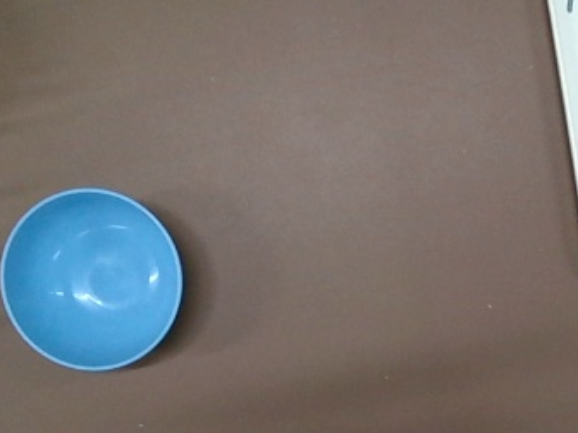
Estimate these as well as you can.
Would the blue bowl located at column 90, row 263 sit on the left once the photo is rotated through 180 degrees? no
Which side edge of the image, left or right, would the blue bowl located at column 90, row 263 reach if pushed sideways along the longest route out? right
